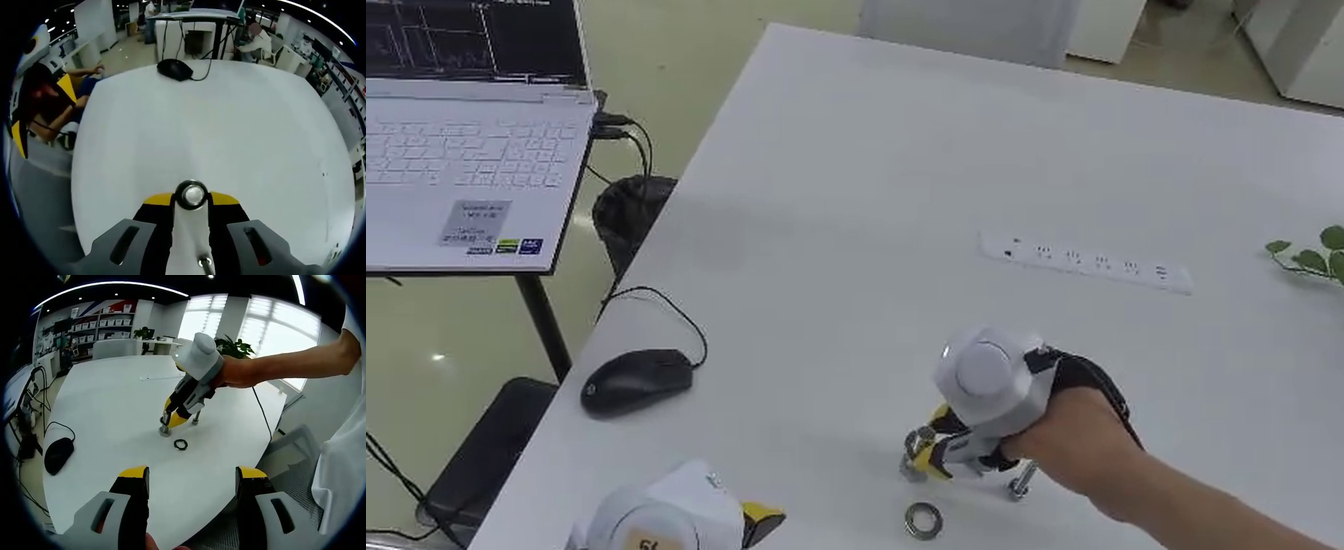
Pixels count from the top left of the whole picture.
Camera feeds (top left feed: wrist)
The silver washer seen at (x=192, y=194) closer than point (x=183, y=127)?
Answer: yes
Estimate the camera's range to point (x=199, y=169).
Answer: 0.178 metres
What is the distance between the camera and point (x=113, y=157)?
Answer: 0.182 metres
Quick one: depth of point (x=252, y=187)?
Answer: 0.164 metres
In this photo, does point (x=127, y=190) lie less than 0.2 metres from the point the shot was taken from?
Answer: yes
What is the depth value of point (x=182, y=198)?
Answer: 0.111 metres
What's the depth to point (x=122, y=215)?
Answer: 0.138 metres
If you measured straight from the silver washer seen at (x=192, y=194) to point (x=199, y=169) with a ruler, what would you get?
Answer: 0.070 metres
